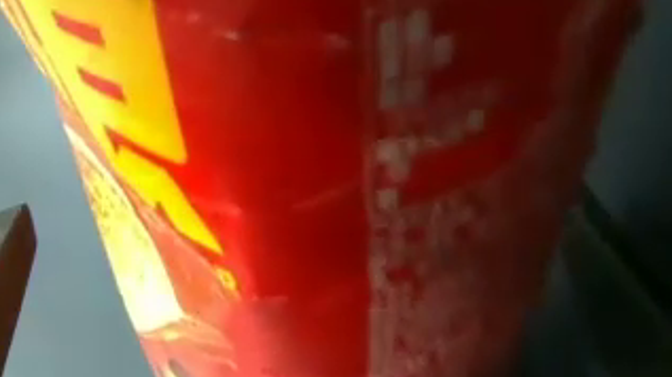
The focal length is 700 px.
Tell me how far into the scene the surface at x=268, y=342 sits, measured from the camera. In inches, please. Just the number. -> 2.9
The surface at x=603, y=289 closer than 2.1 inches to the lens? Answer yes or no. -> No
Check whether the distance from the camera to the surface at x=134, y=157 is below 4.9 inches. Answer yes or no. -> Yes
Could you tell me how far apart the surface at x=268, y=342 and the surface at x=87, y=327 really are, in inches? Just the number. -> 5.7
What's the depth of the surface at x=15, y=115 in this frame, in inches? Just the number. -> 10.6
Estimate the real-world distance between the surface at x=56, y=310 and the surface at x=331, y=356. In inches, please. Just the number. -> 6.1
